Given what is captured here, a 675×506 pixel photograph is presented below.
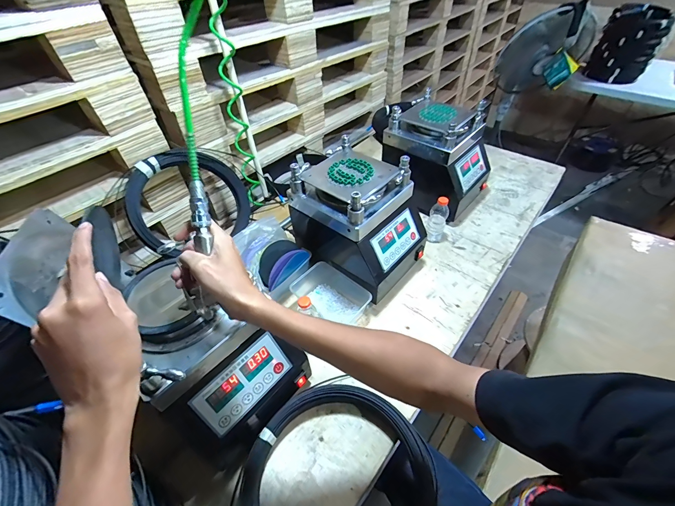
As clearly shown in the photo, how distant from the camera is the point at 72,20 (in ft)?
1.991

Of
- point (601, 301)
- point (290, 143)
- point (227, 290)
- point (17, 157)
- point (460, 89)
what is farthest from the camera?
point (460, 89)

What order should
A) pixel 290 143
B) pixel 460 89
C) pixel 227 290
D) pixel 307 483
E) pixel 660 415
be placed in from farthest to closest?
pixel 460 89
pixel 290 143
pixel 307 483
pixel 227 290
pixel 660 415

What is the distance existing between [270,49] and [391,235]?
0.777 m

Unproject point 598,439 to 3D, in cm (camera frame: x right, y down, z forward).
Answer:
(19.5, 13.9, 22.8)

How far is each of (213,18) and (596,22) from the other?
1.717 meters

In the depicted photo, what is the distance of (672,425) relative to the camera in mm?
205

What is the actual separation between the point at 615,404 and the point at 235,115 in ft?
3.192

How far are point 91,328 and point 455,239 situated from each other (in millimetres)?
850

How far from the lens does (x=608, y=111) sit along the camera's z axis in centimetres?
207.0

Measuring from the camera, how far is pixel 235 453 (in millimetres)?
523

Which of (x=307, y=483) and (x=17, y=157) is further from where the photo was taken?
(x=17, y=157)

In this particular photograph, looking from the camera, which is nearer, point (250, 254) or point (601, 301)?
point (250, 254)

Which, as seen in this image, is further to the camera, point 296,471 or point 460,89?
point 460,89

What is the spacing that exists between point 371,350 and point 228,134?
2.719ft

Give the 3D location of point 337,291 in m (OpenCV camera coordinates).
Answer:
(0.000, 0.098, 0.775)

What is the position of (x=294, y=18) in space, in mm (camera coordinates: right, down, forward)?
(-135, -737, 956)

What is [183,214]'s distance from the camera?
986 mm

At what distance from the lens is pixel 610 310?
0.906 meters

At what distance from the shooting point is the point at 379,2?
3.817 feet

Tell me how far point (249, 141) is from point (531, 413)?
3.070ft

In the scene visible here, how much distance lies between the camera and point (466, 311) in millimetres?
737

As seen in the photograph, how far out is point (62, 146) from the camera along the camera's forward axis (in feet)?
2.307
